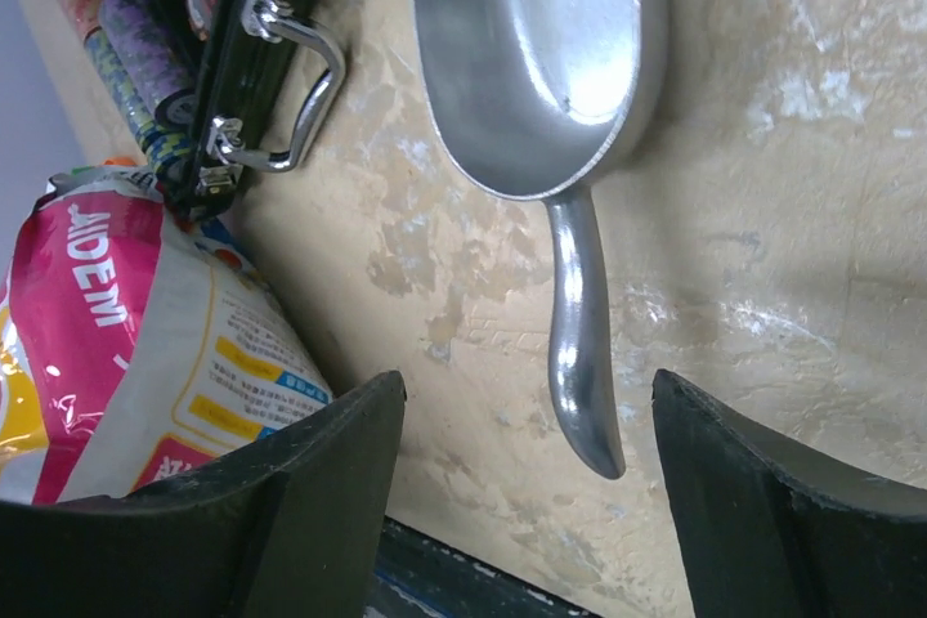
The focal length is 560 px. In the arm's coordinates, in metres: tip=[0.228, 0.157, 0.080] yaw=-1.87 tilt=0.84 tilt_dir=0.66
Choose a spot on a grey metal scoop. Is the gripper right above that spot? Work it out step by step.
Grey metal scoop: at (543, 67)
Where the gripper would land: (588, 377)
Offset right in the image ≈ -0.043 m
Offset up in the image ≈ 0.088 m
Image right, in the arm's axes = (cos(yaw), sin(yaw)) = (cos(-1.87), sin(-1.87)) = (-0.295, -0.956)
Image up, in the arm's axes = (-sin(yaw), cos(yaw)) = (0.956, -0.295)
Move = offset right * image right + offset up * image up = -0.043 * (-0.295, -0.956) + 0.088 * (0.956, -0.295) = (0.097, 0.015) m
Target = tip + move = (0.228, 0.157) + (0.097, 0.015) = (0.325, 0.172) m
Length of the move = sqrt(0.097^2 + 0.015^2) = 0.098 m
Lined up (within 0.02 m)? 0.098 >= 0.02, so no
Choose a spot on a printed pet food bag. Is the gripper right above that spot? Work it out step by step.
Printed pet food bag: at (144, 370)
Where the gripper would land: (588, 377)
Offset right in the image ≈ -0.206 m
Offset up in the image ≈ -0.042 m
Image right, in the arm's axes = (cos(yaw), sin(yaw)) = (cos(-1.87), sin(-1.87)) = (-0.295, -0.956)
Image up, in the arm's axes = (-sin(yaw), cos(yaw)) = (0.956, -0.295)
Move = offset right * image right + offset up * image up = -0.206 * (-0.295, -0.956) + (-0.042) * (0.956, -0.295) = (0.021, 0.209) m
Target = tip + move = (0.228, 0.157) + (0.021, 0.209) = (0.249, 0.366) m
Length of the move = sqrt(0.021^2 + 0.209^2) = 0.210 m
Lined up (within 0.02 m)? 0.210 >= 0.02, so no
